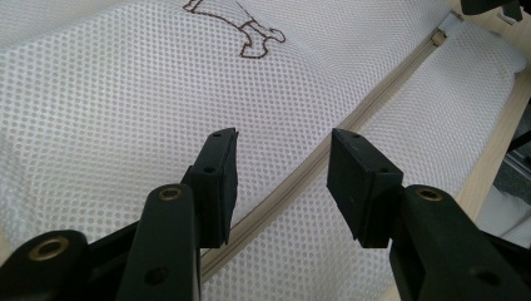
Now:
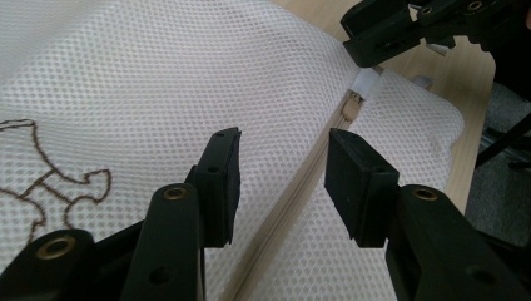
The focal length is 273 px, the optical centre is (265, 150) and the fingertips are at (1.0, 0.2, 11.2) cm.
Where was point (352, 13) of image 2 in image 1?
out of view
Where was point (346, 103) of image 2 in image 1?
[425, 45]
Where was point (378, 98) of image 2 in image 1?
[456, 39]
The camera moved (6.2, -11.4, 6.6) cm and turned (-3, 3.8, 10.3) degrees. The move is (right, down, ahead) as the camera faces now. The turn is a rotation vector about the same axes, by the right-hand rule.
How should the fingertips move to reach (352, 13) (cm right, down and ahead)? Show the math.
In image 1: out of view, so can't triangulate
Estimated depth ≈ 18.6 cm
Right of the camera ≈ 6.0 cm
Down from the camera ≈ -9.5 cm
From the fingertips = (right, down, depth) − fingertips = (6.0, -9.5, 18.6) − (1.0, 0.2, 11.2) = (5.0, -9.7, 7.4) cm
Between the fingers? no
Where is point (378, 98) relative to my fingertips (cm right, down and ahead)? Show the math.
In image 1: (456, 39)
Lens distortion: small
Without the rotation = (456, 39) rotated by (3, -3.8, -10.3) degrees = (411, -4)
Shift in y = -4 − 98 = -102 px
Pixels from centre = -4 − 150 = -154 px
Depth = (focal length × move down − pixels from centre × move ahead) / shift = (273 × (-11.4) − (-154) × 6.6) / (-102) = (-3112.2 − (-1016.4)) / (-102) = -2095.8 / (-102) = 20.5 cm
Right of the camera = (x − centre x) × depth / focal length = (378 − 265) × 20.5 / 273 = 8.5 cm
Down from the camera = (y − centre y) × depth / focal length = (98 − 150) × 20.5 / 273 = -3.9 cm
From the fingertips = (right, down, depth) − fingertips = (8.5, -3.9, 20.5) − (1.0, 0.2, 11.2) = (7.5, -4.1, 9.3) cm
Between the fingers? no
